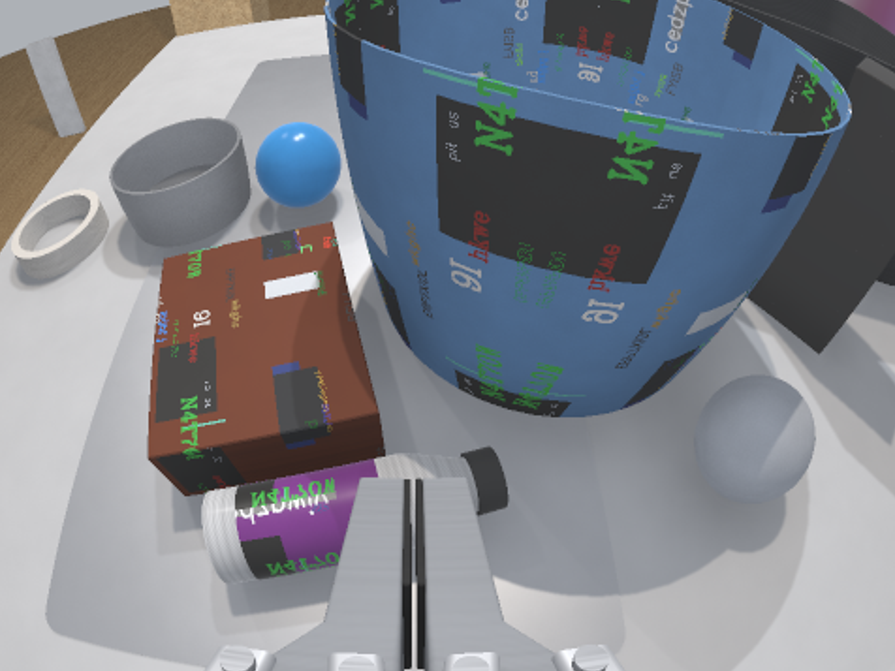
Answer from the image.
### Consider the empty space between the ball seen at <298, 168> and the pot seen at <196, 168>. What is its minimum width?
0.012 meters

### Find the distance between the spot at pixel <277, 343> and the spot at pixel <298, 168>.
0.155 meters

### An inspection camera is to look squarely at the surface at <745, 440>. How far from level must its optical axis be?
40 deg

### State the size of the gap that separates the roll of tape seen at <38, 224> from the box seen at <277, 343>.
0.134 meters

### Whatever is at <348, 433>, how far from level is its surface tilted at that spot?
90 deg

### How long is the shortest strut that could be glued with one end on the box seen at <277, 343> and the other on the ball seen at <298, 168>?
0.063 meters

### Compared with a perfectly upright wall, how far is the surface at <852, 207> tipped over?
0 deg

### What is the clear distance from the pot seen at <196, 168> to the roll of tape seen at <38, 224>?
0.026 meters

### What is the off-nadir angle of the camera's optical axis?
39 deg

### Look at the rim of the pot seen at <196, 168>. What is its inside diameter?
0.107 meters

